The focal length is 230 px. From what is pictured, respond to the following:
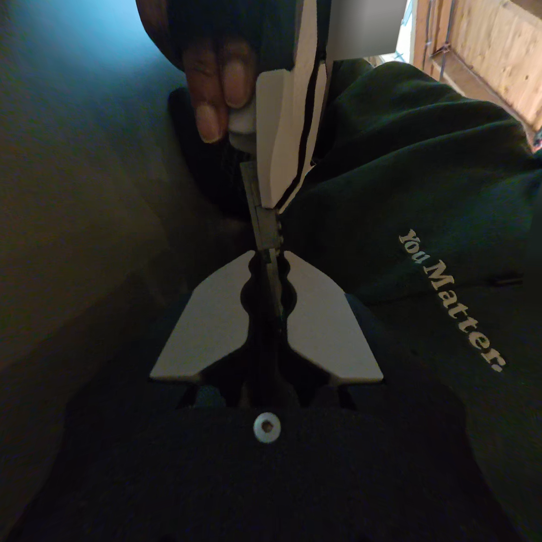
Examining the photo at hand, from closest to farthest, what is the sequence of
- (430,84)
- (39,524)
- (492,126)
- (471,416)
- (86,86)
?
(39,524) < (86,86) < (471,416) < (492,126) < (430,84)

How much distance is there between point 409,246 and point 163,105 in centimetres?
26.1

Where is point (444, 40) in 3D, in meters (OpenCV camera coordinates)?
(3.014, -4.000, 3.951)

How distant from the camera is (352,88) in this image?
32.0cm

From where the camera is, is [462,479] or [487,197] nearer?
[462,479]

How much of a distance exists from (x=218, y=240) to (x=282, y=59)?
15.0 cm

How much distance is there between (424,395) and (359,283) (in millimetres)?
173

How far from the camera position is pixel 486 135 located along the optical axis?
257 mm

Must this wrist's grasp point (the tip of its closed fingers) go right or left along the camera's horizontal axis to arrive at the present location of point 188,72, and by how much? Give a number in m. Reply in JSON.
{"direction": "left", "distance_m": 0.037}

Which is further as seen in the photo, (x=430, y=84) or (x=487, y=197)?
(x=430, y=84)

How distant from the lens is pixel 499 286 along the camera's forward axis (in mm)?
194

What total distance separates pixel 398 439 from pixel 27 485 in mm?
110

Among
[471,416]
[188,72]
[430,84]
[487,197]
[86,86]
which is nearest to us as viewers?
[188,72]

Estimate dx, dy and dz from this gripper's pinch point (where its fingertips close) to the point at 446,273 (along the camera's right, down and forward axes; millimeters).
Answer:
(160, 12, 62)

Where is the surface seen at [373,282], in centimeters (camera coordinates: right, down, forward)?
(9.9, 1.1, 22.1)

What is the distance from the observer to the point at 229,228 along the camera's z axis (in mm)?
243

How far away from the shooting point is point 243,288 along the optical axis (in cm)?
9.7

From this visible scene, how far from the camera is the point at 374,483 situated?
4.2cm

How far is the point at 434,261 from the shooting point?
0.697 ft

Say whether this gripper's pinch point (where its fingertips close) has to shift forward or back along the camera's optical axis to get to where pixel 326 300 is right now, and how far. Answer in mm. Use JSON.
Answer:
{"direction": "back", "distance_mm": 53}

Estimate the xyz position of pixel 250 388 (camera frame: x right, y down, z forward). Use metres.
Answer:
(-0.017, 0.098, 0.191)

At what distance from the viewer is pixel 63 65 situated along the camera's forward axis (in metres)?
0.122

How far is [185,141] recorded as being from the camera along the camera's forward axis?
0.200m

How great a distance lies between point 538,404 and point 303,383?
0.213 m

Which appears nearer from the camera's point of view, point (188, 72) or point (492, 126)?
point (188, 72)

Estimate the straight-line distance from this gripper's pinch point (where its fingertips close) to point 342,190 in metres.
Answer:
0.173

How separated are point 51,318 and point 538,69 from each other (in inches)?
183.06
